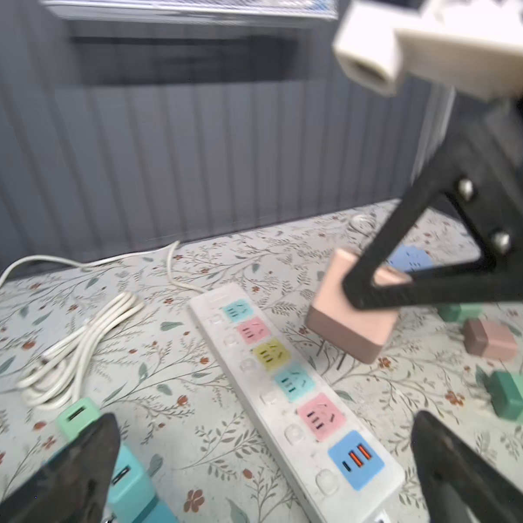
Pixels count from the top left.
[request] After a horizontal flip of this photo, the plug located at (x=348, y=317) would be on which side of the gripper: right or left?
A. right
B. left
[reply] B.
[request] If the only one of the plug located at (x=348, y=317) and the white power strip located at (x=293, y=398) left unmoved is the one nearest the lens, is the plug located at (x=348, y=317) left unmoved?
A. no
B. yes
[reply] B.
[request] Suppose the planner mirrors the frame horizontally. Which side, right or left, holds the plug located at (x=348, y=317)?
A. left
B. right
[reply] A.
